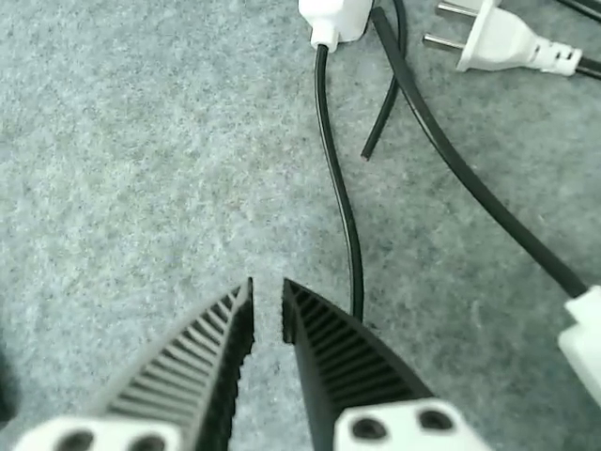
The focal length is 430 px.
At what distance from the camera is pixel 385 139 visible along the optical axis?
15.6 cm

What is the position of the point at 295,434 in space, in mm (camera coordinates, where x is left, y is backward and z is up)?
(-1, -146, -73)

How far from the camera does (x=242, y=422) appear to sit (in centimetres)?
15.3

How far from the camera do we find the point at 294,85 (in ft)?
0.565

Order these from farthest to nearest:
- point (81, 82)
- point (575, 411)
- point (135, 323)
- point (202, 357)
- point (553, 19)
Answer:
point (81, 82) → point (135, 323) → point (553, 19) → point (575, 411) → point (202, 357)

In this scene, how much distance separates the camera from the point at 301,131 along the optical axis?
0.167m

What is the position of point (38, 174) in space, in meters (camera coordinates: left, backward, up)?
(0.120, -0.204, 0.021)

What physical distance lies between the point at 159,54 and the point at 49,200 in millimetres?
84

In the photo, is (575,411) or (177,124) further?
(177,124)

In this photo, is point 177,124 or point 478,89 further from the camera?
point 177,124

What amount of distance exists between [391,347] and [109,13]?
0.647 feet

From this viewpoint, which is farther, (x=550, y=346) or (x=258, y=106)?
(x=258, y=106)

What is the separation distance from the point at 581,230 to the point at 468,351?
52 millimetres

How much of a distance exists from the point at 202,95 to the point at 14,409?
0.157 meters

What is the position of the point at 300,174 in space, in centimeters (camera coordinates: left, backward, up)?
(-0.3, -16.4, 1.7)

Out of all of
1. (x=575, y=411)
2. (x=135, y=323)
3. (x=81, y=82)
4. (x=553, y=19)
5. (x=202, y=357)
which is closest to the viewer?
(x=202, y=357)

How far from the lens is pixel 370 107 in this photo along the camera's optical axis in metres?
0.161

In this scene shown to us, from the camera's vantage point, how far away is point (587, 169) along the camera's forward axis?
136 millimetres

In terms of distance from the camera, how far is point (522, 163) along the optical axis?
0.141 meters

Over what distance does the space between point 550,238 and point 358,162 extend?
0.220ft

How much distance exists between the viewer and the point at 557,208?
0.447 ft

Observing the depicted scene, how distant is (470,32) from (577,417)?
130 mm

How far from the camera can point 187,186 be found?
17.8 centimetres
